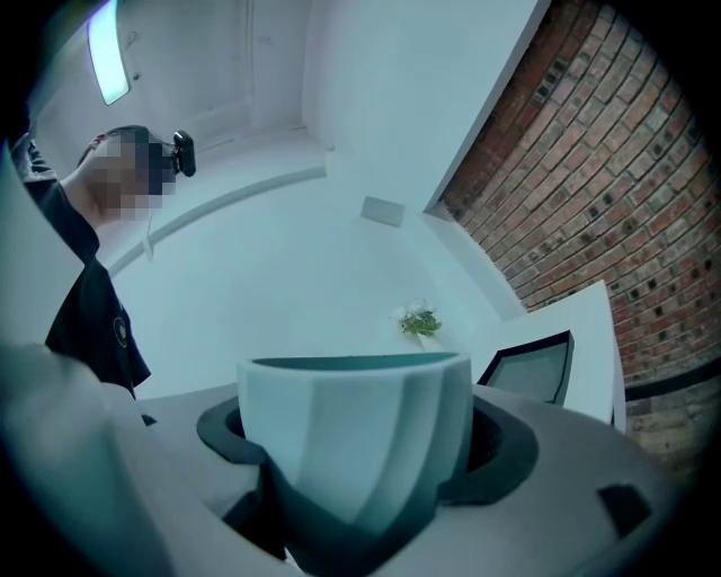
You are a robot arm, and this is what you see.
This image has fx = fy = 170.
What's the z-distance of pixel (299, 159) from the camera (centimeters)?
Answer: It's about 97.9 cm away.
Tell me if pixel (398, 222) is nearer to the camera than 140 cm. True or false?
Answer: true
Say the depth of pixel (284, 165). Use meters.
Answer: That's 0.933 m.
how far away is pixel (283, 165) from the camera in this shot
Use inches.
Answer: Depth: 36.7 in.
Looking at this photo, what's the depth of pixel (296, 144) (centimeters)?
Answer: The depth is 107.8 cm.
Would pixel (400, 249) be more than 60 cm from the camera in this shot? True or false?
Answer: true
